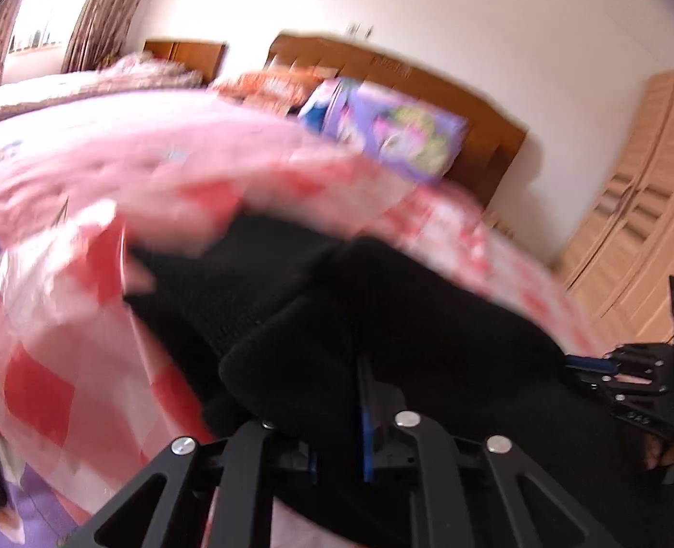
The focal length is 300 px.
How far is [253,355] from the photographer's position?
90 mm

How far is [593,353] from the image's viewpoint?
319 mm

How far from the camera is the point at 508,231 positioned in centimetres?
161.1

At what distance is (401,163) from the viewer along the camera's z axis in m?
1.080

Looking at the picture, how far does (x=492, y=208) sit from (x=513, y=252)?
1334 mm

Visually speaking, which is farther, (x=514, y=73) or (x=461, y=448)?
(x=514, y=73)

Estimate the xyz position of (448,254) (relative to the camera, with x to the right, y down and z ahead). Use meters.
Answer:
(0.139, -0.026, 0.351)

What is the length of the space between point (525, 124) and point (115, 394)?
1.975 meters

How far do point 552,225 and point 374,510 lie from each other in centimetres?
197.5

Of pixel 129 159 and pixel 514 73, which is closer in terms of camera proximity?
pixel 129 159

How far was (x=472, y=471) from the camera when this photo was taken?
6.0 cm

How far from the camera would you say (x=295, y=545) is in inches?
3.28

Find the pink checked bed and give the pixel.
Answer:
[78,331]

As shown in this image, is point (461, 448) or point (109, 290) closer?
point (461, 448)

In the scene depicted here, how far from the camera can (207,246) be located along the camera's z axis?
6.38 inches

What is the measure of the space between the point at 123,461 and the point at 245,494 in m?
0.119

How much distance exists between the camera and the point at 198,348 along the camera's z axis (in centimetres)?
10.9

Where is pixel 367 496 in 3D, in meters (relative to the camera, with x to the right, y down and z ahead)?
(0.010, 0.077, 0.082)

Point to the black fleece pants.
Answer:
(439, 331)
